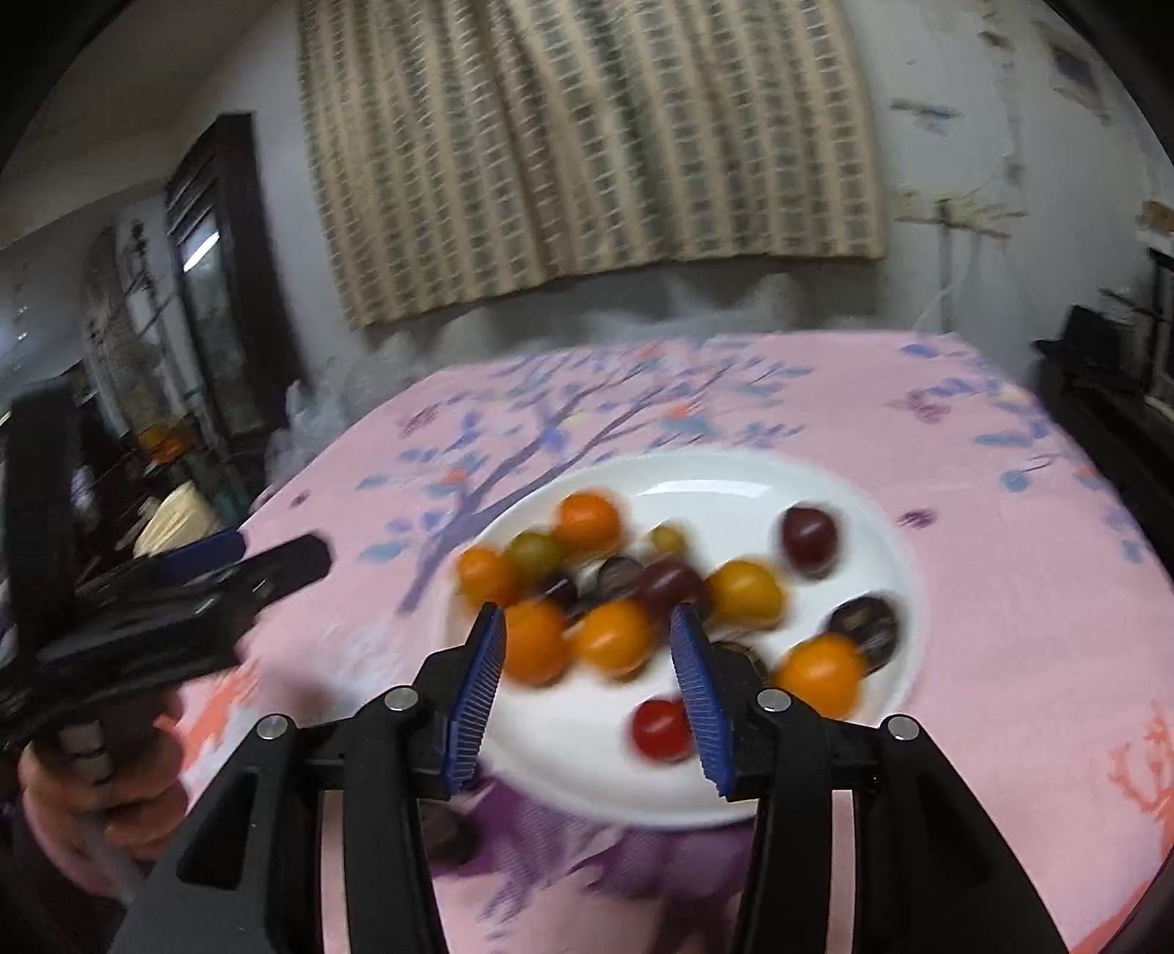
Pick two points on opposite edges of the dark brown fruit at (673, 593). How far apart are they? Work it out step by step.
Real size ≈ 2.9 cm
Opposite edges: (650, 614), (697, 573)
Size in pixels = sqrt((697 - 650)^2 + (614 - 573)^2) = 62 px
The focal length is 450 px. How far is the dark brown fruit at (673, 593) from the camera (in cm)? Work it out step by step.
Distance from the camera = focal length * real size / size in pixels = 450 * 2.9 / 62 = 21.0 cm
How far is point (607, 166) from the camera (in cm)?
76.2
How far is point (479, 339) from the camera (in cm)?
119.6
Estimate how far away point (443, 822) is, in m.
0.147
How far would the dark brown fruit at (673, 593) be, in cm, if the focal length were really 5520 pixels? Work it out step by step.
Distance from the camera = focal length * real size / size in pixels = 5520 * 2.9 / 62 = 258.2 cm
